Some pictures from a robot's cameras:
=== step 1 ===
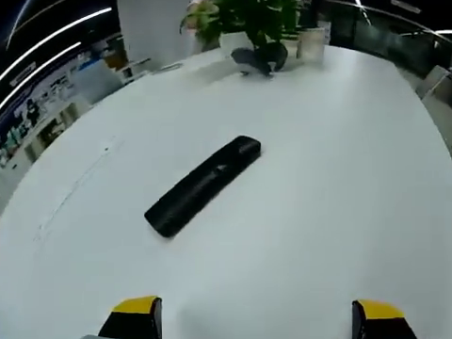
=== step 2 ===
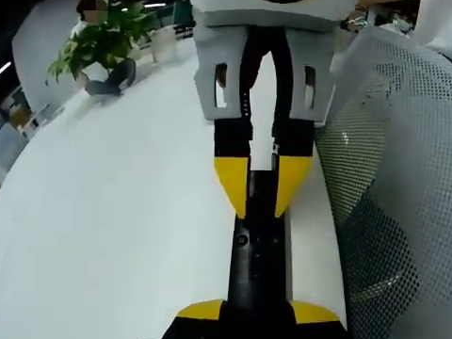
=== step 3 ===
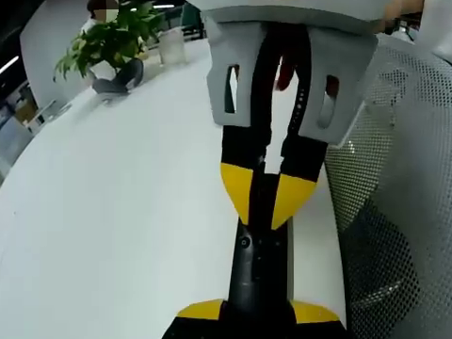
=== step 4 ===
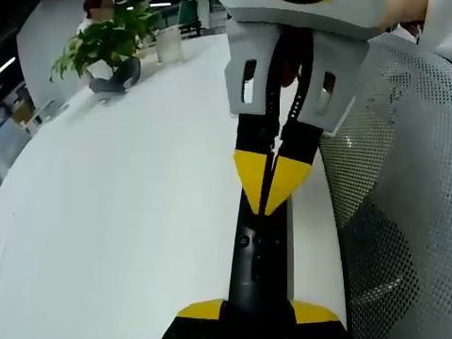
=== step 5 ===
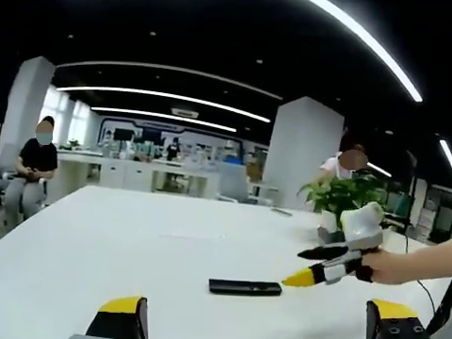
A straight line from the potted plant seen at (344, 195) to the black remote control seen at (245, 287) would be 568mm long.
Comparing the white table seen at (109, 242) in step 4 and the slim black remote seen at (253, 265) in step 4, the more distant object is the white table.
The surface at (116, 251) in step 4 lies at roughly 160mm from the camera.
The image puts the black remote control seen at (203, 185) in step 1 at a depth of 205mm.
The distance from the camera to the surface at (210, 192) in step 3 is 194mm.
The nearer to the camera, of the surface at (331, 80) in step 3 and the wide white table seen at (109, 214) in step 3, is the surface at (331, 80) in step 3.
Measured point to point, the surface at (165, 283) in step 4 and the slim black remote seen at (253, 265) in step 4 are 73mm apart.
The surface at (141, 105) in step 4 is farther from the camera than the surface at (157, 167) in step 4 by 154mm.
